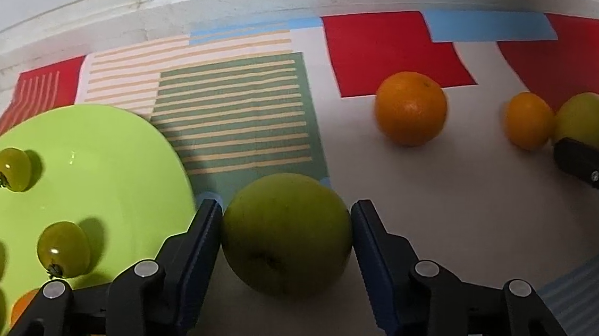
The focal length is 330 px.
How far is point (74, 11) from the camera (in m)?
0.238
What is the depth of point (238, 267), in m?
0.108
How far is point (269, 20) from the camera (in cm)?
25.2
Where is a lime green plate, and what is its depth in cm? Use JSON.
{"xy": [110, 176], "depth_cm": 16.1}
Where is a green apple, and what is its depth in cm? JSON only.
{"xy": [285, 226], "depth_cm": 9.9}
